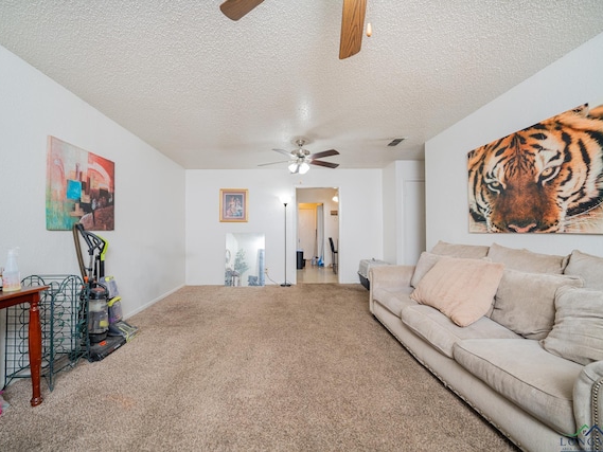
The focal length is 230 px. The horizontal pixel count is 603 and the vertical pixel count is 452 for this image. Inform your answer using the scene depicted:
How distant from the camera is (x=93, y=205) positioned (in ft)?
7.66

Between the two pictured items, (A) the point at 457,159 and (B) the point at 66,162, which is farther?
(A) the point at 457,159

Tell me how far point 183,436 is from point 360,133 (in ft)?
11.2

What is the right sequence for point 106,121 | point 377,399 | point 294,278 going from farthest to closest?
point 294,278 → point 106,121 → point 377,399

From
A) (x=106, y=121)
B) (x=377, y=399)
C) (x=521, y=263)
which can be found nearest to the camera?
(x=377, y=399)

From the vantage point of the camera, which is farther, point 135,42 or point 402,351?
point 402,351

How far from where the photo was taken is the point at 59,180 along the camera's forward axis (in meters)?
1.95

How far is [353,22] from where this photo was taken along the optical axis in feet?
3.89

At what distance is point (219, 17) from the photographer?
1376 mm

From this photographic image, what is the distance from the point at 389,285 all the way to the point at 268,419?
1991 mm

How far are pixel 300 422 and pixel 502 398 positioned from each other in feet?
3.50

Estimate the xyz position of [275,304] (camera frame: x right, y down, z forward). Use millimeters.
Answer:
(-428, 1207, 3536)

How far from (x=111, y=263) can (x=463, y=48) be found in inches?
154

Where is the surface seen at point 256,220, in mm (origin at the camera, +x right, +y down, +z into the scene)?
(-986, -113, 4926)

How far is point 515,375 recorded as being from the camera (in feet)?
3.72

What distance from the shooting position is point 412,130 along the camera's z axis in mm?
3113

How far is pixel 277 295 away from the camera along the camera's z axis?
4.01 m

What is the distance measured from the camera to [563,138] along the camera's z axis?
1811mm

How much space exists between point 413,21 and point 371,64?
15.3 inches

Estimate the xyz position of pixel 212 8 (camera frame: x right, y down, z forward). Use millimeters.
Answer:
(-526, -1265, 1322)

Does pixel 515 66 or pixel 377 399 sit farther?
pixel 515 66

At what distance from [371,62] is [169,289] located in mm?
4367

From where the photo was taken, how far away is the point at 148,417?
1.32m
